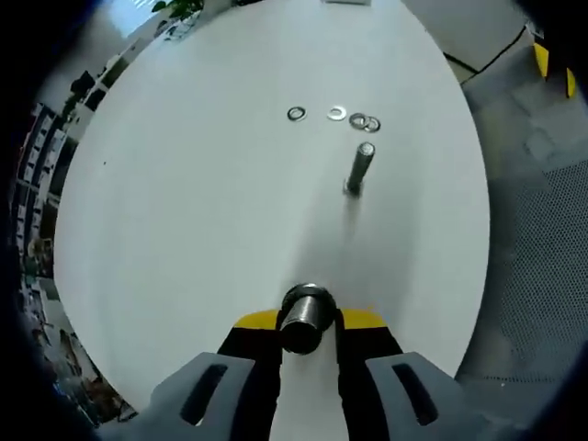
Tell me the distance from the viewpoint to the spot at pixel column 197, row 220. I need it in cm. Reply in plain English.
About 16.5 centimeters from the camera.
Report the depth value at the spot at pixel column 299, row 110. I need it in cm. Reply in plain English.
17.5 centimeters, roughly.
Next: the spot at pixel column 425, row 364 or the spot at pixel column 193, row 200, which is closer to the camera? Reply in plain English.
I'd say the spot at pixel column 425, row 364.
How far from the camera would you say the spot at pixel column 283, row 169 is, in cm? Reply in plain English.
Looks like 16.5 centimeters.
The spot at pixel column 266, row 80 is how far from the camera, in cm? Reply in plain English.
Estimated at 19.1 centimeters.
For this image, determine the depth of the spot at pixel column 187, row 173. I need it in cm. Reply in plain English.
Roughly 17.6 centimeters.
